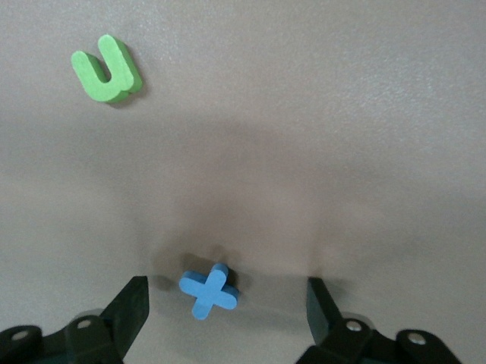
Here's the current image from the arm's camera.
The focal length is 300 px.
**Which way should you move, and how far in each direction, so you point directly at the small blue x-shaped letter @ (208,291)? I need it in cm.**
Needs 0.7 centimeters to the left and 1.3 centimeters up to point at the small blue x-shaped letter @ (208,291).

